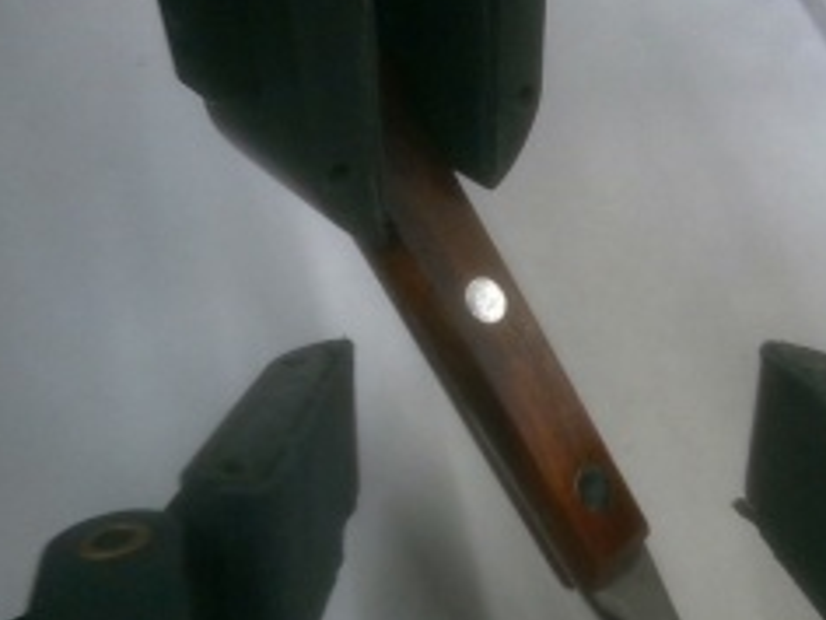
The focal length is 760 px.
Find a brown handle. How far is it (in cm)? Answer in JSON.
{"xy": [439, 260], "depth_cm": 8.9}
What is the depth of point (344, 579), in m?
0.120
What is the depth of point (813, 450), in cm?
8.4
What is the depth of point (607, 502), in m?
0.092
